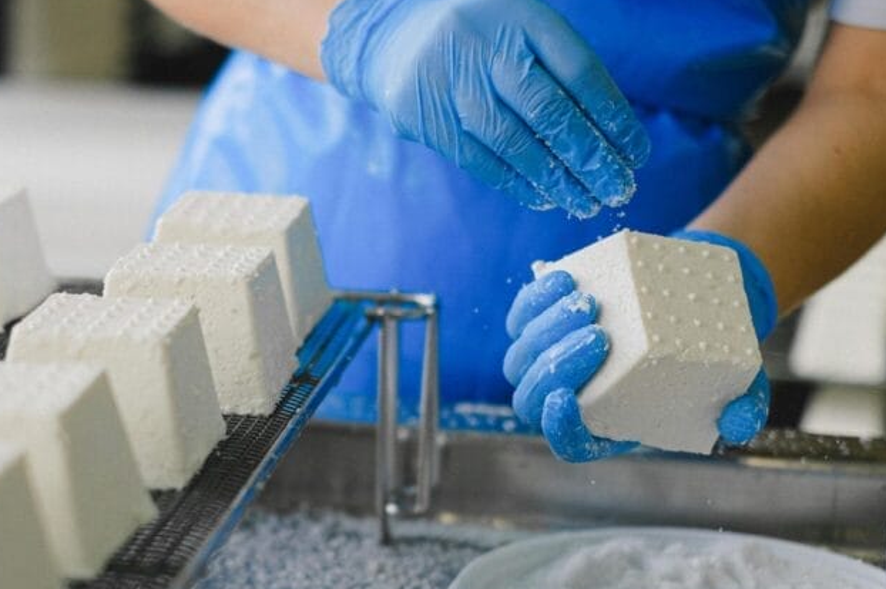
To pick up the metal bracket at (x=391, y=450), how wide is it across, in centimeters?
Somewhere near 3.4 cm.
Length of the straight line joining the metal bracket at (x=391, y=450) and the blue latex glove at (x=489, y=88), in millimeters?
~197 mm
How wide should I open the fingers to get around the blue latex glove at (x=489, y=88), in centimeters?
I'd estimate 9.4 cm.
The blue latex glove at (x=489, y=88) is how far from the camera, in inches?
Close to 52.8 in.
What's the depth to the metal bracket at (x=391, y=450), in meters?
Its depth is about 1.382 m.
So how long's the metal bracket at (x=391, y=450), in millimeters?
About 129 mm.
